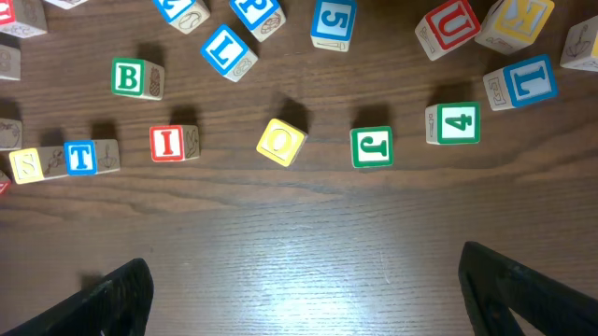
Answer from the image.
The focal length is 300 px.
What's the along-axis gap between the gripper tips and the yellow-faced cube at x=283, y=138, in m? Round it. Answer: About 0.15 m, forward only.
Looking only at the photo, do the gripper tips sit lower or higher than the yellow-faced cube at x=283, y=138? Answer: In the photo, the gripper tips appear lower than the yellow-faced cube at x=283, y=138.
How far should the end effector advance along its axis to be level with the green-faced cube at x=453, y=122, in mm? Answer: Estimated 144 mm.
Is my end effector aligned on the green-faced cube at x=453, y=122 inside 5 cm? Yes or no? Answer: no
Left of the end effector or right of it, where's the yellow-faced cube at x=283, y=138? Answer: Left, no doubt.
